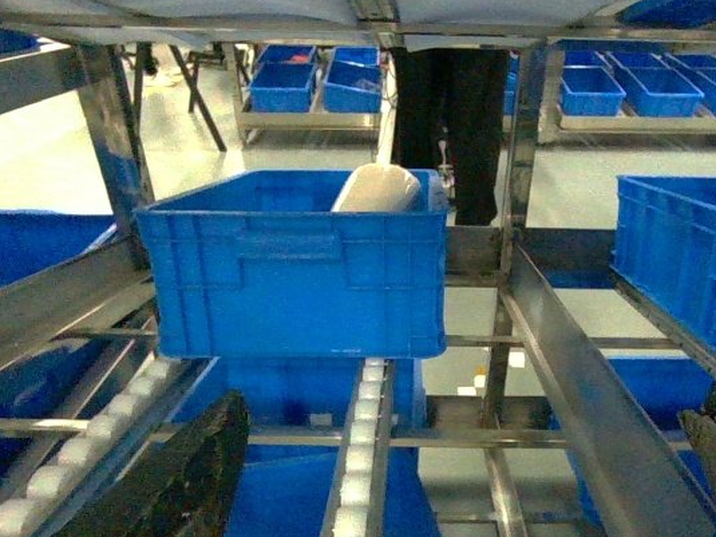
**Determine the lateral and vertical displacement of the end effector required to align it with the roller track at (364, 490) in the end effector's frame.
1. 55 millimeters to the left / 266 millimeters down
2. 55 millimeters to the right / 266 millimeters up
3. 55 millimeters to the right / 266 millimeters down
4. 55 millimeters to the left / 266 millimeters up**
1. 55 millimeters to the left / 266 millimeters down

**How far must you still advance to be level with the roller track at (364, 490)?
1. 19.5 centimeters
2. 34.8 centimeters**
1. 19.5 centimeters

